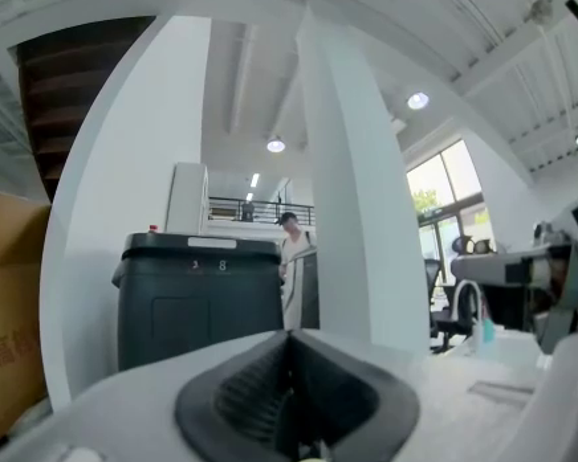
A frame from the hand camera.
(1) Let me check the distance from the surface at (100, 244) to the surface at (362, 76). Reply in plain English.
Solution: The surface at (100, 244) and the surface at (362, 76) are 118.0 cm apart.
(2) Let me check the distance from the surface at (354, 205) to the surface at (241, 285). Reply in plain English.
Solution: The surface at (354, 205) and the surface at (241, 285) are 40.1 cm apart.
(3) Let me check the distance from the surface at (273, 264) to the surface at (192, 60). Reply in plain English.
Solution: The surface at (273, 264) and the surface at (192, 60) are 212.9 cm apart.
